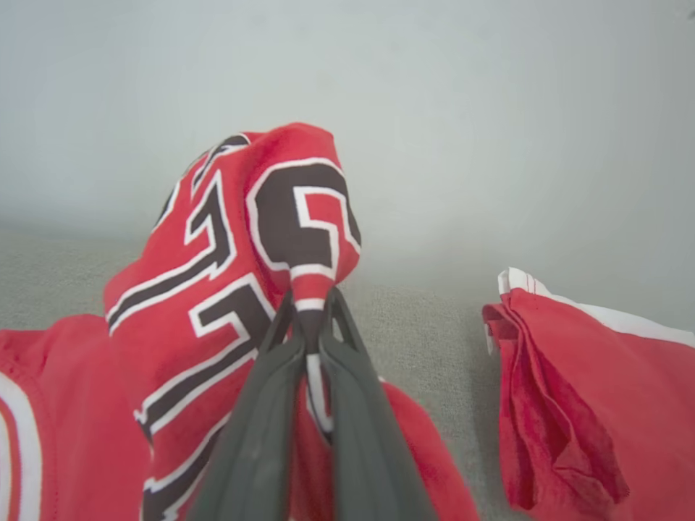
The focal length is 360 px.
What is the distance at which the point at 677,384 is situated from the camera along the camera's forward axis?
0.191m

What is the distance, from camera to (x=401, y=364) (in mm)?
232

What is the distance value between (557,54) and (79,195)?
540mm

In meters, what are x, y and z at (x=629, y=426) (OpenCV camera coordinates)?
(0.126, 0.074, 0.155)

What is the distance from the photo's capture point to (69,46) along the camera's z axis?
333 mm

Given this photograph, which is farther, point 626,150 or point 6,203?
point 6,203

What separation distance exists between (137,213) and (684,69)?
587 mm

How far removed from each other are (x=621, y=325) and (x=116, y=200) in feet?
1.711

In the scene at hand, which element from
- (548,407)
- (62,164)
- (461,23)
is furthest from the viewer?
(62,164)

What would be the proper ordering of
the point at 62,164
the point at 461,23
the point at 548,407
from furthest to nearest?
the point at 62,164 → the point at 461,23 → the point at 548,407

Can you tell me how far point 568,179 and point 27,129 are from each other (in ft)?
1.972

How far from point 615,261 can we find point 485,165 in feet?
0.708

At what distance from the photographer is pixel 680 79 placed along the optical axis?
325mm

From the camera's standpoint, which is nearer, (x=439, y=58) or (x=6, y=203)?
(x=439, y=58)

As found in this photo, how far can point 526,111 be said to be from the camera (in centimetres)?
35.0

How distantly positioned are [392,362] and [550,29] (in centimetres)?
30.4

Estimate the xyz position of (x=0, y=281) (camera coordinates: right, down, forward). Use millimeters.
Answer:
(-268, 16, 250)

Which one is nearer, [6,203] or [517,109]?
[517,109]

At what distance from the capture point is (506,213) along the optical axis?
0.415 m

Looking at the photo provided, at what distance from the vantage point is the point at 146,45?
330 mm

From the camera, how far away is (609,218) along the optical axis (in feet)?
1.344

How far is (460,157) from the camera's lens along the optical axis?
0.380m

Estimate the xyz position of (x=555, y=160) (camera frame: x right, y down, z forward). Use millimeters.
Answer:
(210, -101, 376)
